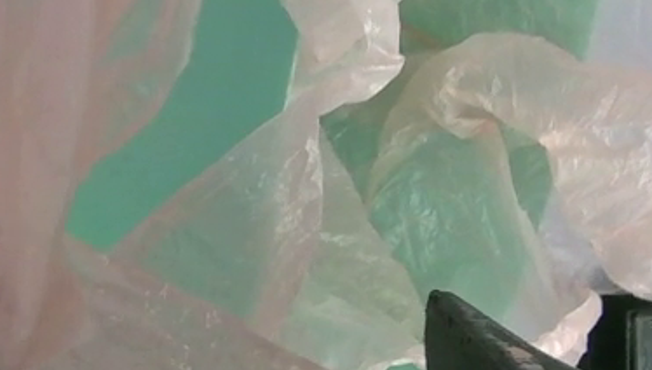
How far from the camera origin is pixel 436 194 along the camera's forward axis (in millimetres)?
233

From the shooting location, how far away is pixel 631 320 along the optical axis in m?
0.327

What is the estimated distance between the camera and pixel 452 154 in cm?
23.5

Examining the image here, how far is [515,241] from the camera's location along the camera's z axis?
0.231m

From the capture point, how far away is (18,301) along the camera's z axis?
0.306 feet

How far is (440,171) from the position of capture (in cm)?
23.5
